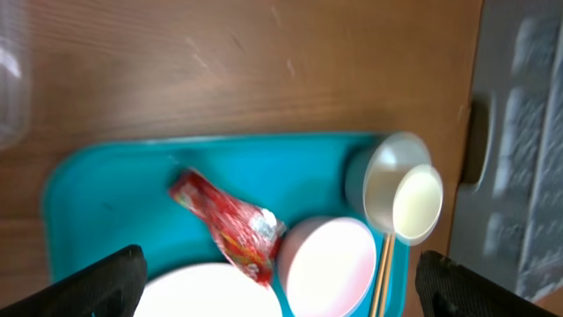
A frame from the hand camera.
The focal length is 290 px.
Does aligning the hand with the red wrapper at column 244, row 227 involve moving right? No
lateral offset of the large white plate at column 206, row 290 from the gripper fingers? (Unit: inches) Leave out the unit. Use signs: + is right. -3.0
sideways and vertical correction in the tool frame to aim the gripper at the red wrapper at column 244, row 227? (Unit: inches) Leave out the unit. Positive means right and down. -1.5, 4.6
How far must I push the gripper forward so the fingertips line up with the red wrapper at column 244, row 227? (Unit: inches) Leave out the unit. 6.3
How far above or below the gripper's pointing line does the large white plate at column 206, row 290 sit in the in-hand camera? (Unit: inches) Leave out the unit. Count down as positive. 6.7
